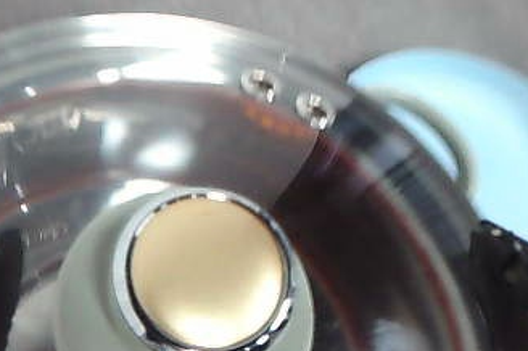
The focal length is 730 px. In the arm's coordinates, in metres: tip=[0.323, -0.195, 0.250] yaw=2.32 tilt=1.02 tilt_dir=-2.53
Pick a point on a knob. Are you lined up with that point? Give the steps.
Knob: pixel (205, 276)
Spot straight below the gripper: (203, 341)
Error right in the image ~ -0.001 m
Error up in the image ~ 0.016 m
Image right, in the arm's axes = (cos(yaw), sin(yaw)) = (cos(2.32), sin(2.32)) = (-0.681, 0.732)
Image up, in the arm's axes = (-sin(yaw), cos(yaw)) = (-0.732, -0.681)
Move = error right * image right + error up * image up = -0.001 * (-0.681, 0.732) + 0.016 * (-0.732, -0.681) = (-0.011, -0.012) m
Target = tip + move = (0.323, -0.195) + (-0.011, -0.012) = (0.312, -0.207) m
Distance to move = sqrt((-0.011)**2 + (-0.012)**2) = 0.016 m
Lined up (within 0.02 m)? 0.016 < 0.02, so yes
